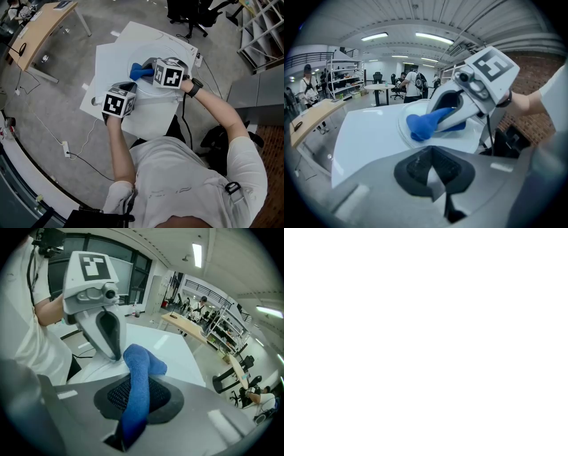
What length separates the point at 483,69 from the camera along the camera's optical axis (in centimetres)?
7.3

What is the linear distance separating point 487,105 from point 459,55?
3.663 m

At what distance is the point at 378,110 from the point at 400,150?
0.169 m

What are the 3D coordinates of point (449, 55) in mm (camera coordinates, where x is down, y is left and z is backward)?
(-2856, -1039, -2637)

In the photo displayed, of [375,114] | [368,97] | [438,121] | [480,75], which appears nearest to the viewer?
[480,75]

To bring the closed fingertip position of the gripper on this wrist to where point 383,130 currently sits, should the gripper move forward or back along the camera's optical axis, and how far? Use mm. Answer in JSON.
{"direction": "forward", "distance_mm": 29}

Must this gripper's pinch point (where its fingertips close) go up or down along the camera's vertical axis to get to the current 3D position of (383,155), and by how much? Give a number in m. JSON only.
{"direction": "down", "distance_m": 0.023}

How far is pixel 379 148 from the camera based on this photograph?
100mm

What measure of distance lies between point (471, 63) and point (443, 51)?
3899mm

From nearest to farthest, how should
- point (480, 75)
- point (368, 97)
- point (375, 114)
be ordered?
point (480, 75)
point (375, 114)
point (368, 97)

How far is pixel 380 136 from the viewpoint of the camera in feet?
0.399

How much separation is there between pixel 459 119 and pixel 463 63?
4.035 meters

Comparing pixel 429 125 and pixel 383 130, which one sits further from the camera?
pixel 383 130

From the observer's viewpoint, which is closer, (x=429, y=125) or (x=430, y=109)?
(x=429, y=125)

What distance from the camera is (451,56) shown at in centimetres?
256.6

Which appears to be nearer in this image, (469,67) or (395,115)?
(469,67)

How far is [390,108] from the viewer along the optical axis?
224 millimetres

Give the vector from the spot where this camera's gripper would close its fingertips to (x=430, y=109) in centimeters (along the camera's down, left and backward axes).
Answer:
(-6.1, 0.4, -2.9)

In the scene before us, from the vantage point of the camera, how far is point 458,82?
0.381 ft

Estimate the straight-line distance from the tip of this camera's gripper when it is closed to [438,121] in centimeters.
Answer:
4.0

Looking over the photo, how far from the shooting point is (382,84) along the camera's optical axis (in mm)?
1904

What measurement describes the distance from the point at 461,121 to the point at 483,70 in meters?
0.089

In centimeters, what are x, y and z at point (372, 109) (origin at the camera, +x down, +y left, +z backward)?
(-1.2, 19.9, -19.4)

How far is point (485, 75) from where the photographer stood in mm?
73

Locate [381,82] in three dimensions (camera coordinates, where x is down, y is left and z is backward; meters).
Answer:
(-1.662, 2.574, -2.984)

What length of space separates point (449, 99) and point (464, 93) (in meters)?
0.043

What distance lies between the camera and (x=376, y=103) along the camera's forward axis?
1783 millimetres
